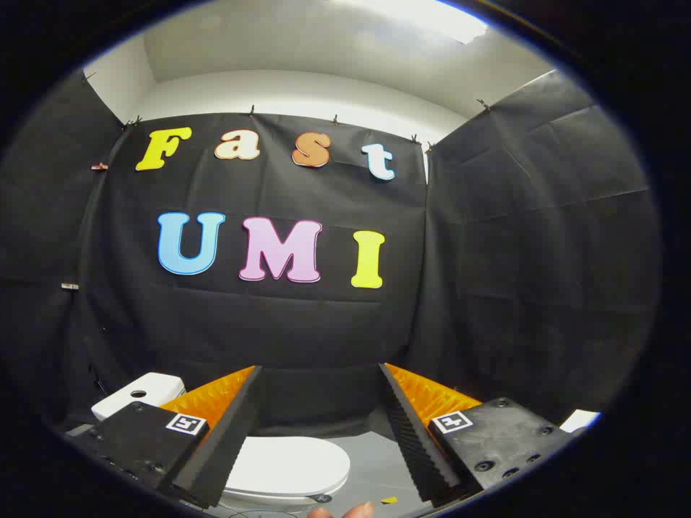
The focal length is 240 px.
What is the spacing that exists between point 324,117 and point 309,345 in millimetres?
1461

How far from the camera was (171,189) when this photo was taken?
33.44 inches

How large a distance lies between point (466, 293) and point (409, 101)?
6.149 feet

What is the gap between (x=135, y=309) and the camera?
0.71 meters

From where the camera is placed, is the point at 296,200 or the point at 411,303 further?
the point at 411,303

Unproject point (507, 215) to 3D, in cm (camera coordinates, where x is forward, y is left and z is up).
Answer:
(77.7, -65.9, 20.7)

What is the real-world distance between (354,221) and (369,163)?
41.8cm

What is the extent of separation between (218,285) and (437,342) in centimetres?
109.0

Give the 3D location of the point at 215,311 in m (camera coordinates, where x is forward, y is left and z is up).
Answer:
(0.861, 0.543, -0.250)

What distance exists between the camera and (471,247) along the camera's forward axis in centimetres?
97.1

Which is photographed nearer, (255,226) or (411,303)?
(255,226)

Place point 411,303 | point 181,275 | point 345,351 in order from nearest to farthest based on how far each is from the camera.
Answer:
point 181,275, point 345,351, point 411,303

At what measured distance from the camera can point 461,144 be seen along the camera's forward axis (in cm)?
99.5

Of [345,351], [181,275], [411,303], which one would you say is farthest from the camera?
[411,303]

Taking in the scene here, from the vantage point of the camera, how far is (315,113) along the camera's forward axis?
1.18m

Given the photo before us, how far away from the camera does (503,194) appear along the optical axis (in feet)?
2.57

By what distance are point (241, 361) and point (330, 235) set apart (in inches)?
30.91

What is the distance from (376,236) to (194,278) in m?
0.89

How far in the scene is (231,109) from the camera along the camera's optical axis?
998mm

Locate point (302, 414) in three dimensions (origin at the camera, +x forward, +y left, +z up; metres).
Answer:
(0.965, 0.202, -0.931)

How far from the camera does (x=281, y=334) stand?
0.96m

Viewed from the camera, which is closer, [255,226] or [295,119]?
[255,226]

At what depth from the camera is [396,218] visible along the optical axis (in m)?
1.24
